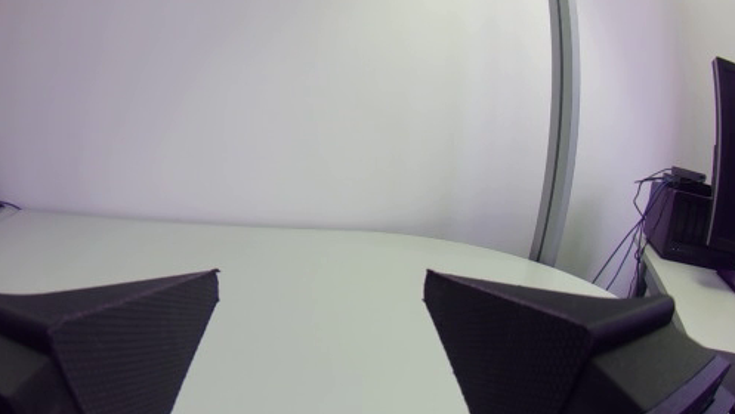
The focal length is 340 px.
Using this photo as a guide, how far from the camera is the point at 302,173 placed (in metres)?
0.766

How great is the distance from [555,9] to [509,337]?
766mm

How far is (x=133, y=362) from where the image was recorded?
57 mm

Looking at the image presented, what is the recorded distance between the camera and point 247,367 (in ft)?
1.003

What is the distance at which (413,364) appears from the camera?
34.2 cm

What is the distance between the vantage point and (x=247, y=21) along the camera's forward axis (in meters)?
0.645

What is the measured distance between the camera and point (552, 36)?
0.586 m

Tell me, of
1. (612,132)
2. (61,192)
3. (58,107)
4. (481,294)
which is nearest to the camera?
(481,294)

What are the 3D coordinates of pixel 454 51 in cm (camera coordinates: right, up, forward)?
(22.6, 38.2, 75.6)

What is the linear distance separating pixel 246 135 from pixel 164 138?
0.672 feet

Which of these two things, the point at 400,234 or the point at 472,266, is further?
the point at 400,234

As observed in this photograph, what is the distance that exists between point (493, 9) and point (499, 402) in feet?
3.079

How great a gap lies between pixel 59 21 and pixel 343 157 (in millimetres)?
897

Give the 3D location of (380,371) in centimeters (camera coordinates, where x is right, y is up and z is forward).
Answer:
(1.8, -17.5, 32.8)

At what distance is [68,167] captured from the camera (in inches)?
25.04

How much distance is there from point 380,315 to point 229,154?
1.680 feet

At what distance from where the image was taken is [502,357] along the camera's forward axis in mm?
72

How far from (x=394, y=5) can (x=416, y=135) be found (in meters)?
0.323

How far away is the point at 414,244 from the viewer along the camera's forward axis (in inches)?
28.89

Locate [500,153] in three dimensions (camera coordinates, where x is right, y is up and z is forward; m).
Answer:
(0.360, 0.140, 0.849)

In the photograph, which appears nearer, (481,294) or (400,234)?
(481,294)

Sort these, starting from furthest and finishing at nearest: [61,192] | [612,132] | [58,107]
[612,132]
[61,192]
[58,107]

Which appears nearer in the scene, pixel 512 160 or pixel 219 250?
pixel 219 250
